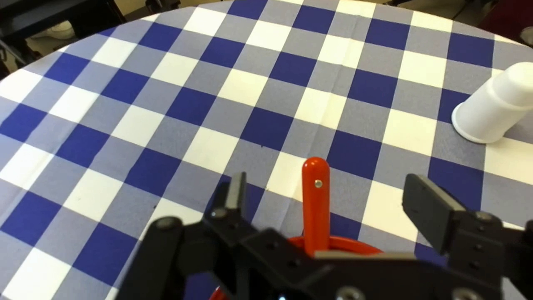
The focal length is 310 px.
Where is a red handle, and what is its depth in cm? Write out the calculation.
Pixel: (315, 169)
Edge pixels: (303, 206), (329, 206)
Size in pixels = 329 − 303 = 26 px
Physical size ≈ 1.6 cm
Depth = focal length × physical size ÷ size in pixels = 310 × 1.6 ÷ 26 = 19.1 cm
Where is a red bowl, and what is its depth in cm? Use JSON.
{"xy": [343, 244], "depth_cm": 20.0}
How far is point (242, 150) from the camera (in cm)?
29.9
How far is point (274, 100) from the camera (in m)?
0.32
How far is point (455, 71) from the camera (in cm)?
31.7
